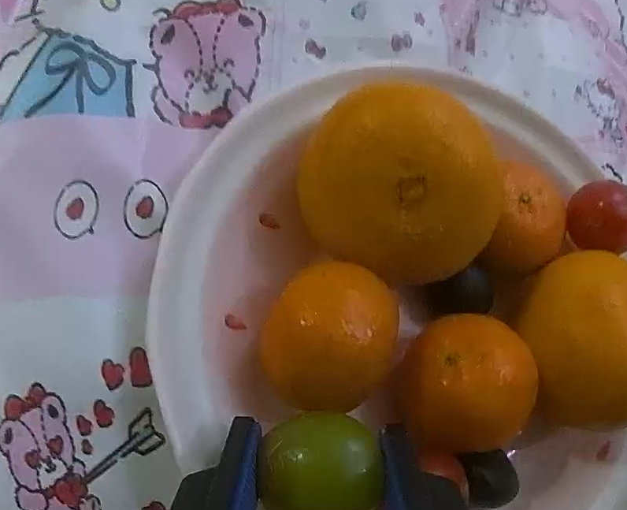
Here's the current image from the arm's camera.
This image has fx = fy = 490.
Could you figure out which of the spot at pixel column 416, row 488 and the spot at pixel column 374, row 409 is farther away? spot at pixel column 374, row 409
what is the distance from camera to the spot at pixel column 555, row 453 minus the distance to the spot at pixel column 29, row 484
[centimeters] 4.3
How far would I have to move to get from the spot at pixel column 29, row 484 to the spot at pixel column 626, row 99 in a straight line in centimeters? 31.2
